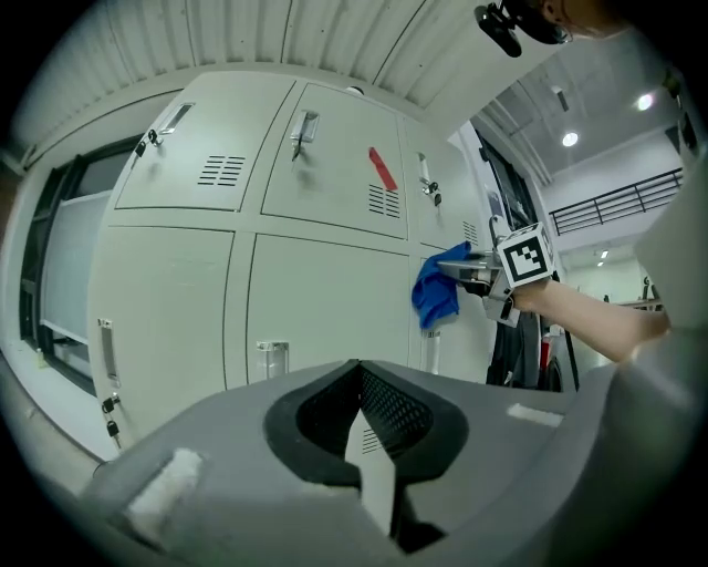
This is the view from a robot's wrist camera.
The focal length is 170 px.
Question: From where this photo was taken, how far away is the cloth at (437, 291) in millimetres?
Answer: The cloth at (437, 291) sits about 301 mm away.

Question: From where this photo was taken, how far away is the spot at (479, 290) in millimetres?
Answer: The spot at (479, 290) sits about 272 mm away.

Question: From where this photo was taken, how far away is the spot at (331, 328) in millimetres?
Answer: The spot at (331, 328) sits about 229 mm away.

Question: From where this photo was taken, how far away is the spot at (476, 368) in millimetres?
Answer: The spot at (476, 368) sits about 363 mm away.

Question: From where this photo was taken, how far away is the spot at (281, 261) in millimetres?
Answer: The spot at (281, 261) sits about 212 mm away.

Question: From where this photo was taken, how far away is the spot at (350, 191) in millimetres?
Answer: The spot at (350, 191) sits about 266 mm away.

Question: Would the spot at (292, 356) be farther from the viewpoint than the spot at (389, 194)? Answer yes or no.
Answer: no

